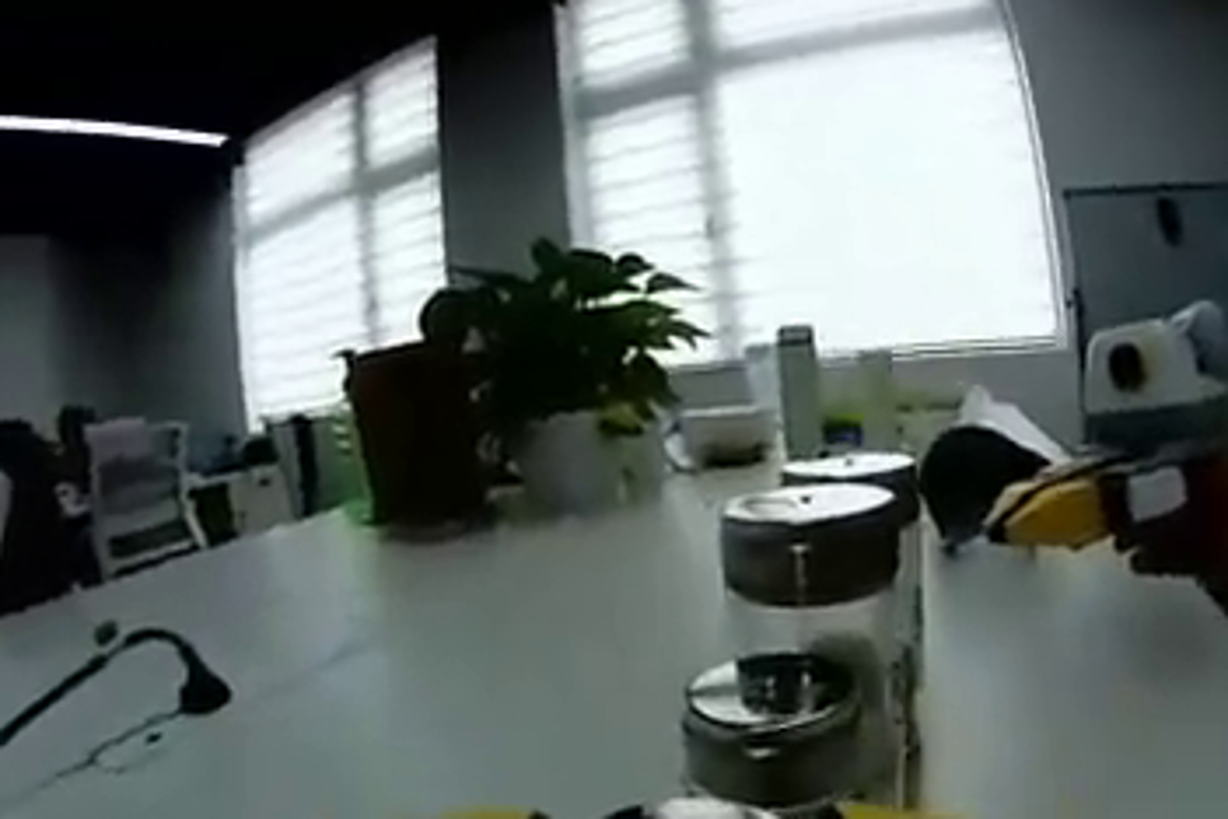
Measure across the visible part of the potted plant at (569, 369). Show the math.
Real size: about 35.2 cm
Opposite edges: (440, 295), (656, 418)
Size in the image = sqrt((656 - 440)^2 + (418 - 295)^2) = 249 px
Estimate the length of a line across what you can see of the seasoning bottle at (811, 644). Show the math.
Real size: about 5.2 cm
Opposite edges: (737, 646), (902, 643)
Size in the image = sqrt((902 - 737)^2 + (646 - 643)^2) = 165 px
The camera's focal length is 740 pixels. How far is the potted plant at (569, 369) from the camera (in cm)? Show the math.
Depth = focal length * real size / size in the image = 740 * 35.2 / 249 = 104.6 cm
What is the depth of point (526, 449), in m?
0.97
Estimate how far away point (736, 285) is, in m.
2.56
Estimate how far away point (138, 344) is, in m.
3.96
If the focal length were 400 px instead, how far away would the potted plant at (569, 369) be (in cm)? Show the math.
Depth = focal length * real size / size in the image = 400 * 35.2 / 249 = 56.5 cm
